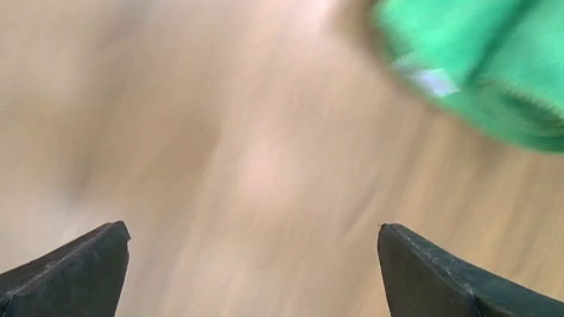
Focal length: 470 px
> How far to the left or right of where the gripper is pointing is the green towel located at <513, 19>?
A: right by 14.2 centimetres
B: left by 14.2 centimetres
A: right by 14.2 centimetres
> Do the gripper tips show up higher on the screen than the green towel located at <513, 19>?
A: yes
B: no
B: no
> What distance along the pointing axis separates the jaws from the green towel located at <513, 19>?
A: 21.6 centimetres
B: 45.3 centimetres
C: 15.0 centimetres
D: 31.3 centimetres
C: 15.0 centimetres
